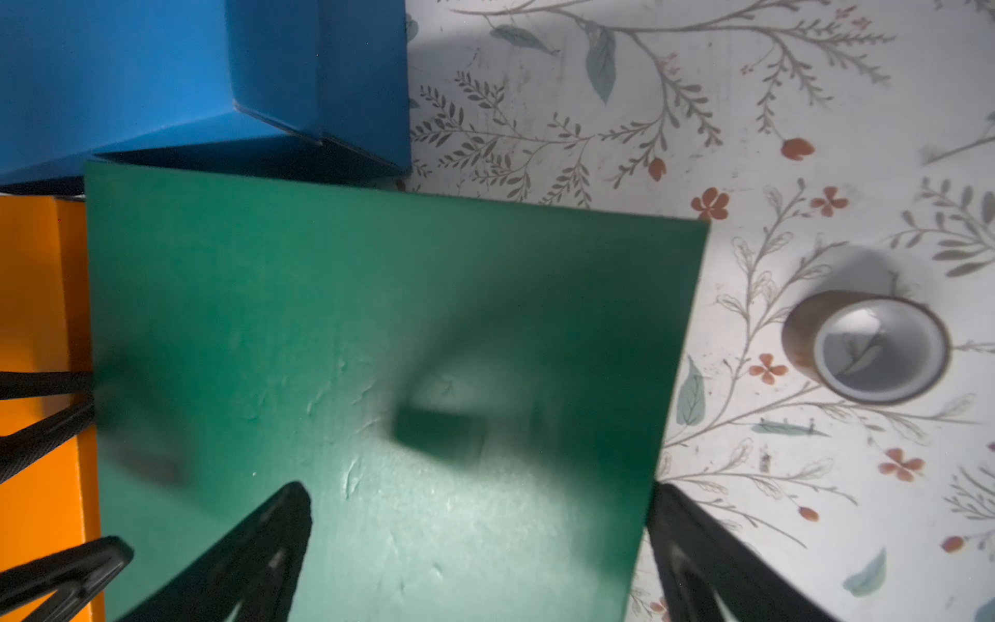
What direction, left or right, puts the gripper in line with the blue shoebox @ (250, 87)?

Left

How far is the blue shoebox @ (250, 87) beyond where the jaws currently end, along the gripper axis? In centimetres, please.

8.8 centimetres

